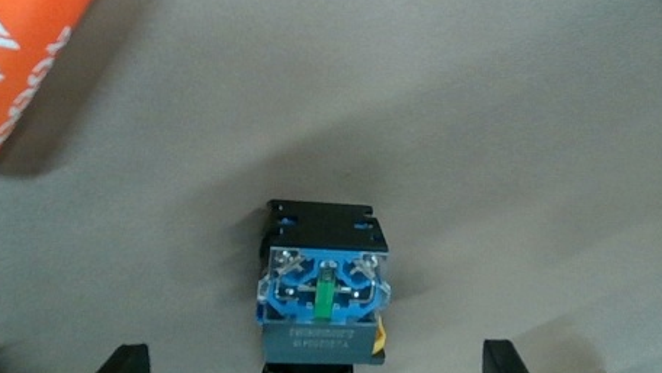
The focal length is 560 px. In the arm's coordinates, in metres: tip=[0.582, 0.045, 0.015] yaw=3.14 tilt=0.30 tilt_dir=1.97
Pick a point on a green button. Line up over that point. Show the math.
Green button: at (318, 347)
Going straight down, the gripper lands at: (320, 353)
Error right in the picture ≈ -0.001 m
Error up in the picture ≈ 0.004 m
Picture right, in the arm's axes = (cos(yaw), sin(yaw)) = (cos(3.14), sin(3.14)) = (-1.000, 0.002)
Picture up, in the arm's axes = (-sin(yaw), cos(yaw)) = (-0.002, -1.000)
Move = error right · picture right + error up · picture up = -0.001 · (-1.000, 0.002) + 0.004 · (-0.002, -1.000) = (0.001, -0.004) m
Goal = tip + move = (0.582, 0.045) + (0.001, -0.004) = (0.583, 0.041) m
Distance to move = √(0.001² + (-0.004)²) = 0.004 m
Lined up before the move (within 0.02 m)? 0.004 < 0.02, so yes
